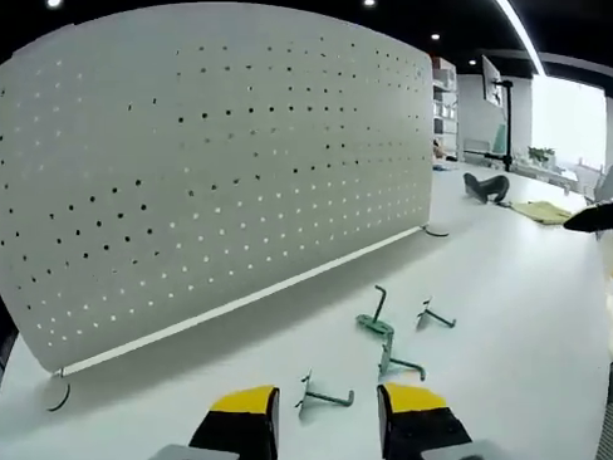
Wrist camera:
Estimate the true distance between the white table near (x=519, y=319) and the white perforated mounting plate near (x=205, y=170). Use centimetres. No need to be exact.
About 40 centimetres
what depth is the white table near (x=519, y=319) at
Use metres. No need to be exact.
About 0.23 metres
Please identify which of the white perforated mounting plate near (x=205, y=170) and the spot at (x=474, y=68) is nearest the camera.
The white perforated mounting plate near (x=205, y=170)
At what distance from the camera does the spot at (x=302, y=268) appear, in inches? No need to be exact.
About 14 inches
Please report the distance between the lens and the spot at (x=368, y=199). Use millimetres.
About 406 millimetres
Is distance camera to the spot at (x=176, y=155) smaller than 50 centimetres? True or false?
True
